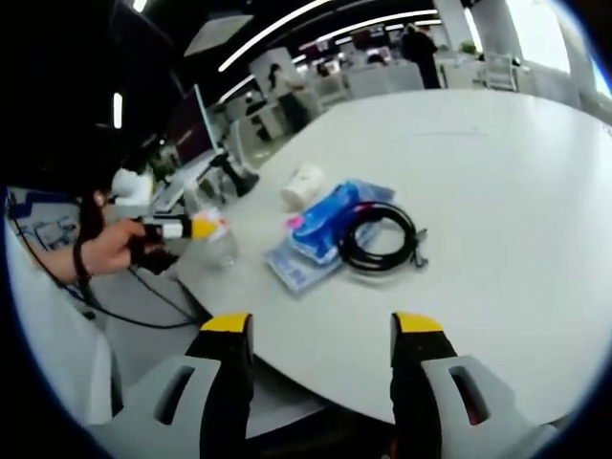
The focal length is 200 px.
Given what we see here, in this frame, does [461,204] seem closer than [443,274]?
No

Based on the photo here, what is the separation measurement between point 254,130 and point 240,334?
468.1 cm

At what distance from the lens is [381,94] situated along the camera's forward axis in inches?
36.43

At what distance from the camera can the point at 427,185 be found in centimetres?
30.2

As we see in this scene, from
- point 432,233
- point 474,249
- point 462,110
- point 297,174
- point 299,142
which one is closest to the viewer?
point 474,249

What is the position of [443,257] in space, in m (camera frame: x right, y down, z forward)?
(0.155, 0.040, 0.207)

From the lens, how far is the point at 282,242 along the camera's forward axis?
33.6cm

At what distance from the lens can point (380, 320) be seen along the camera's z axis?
0.19 meters

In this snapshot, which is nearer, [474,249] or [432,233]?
[474,249]

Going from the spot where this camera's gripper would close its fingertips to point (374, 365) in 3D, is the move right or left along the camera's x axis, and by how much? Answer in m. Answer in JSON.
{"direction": "right", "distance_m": 0.048}

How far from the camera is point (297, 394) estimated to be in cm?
17.3

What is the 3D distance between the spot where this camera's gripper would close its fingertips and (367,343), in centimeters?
9.5

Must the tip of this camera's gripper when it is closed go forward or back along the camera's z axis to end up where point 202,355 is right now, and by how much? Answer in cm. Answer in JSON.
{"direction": "back", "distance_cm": 6.7}

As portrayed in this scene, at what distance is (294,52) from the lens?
2.84 metres

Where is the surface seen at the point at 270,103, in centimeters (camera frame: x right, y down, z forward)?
(-91.9, -252.5, 362.8)

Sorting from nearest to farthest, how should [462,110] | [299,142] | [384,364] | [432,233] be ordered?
[384,364], [432,233], [462,110], [299,142]

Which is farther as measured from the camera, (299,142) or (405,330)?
(299,142)

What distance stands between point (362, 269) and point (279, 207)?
265 millimetres

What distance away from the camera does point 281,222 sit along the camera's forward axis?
0.40 meters

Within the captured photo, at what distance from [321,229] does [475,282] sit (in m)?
0.21

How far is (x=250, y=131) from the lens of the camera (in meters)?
4.06

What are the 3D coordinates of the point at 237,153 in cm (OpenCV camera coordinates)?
(-59.6, -55.6, 143.5)

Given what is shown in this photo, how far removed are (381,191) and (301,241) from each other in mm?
140

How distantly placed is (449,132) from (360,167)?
265mm

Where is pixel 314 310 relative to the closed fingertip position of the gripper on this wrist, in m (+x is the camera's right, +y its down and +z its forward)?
(-0.011, 0.050, 0.106)

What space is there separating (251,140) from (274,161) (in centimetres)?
403.3

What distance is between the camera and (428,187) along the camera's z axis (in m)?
0.30
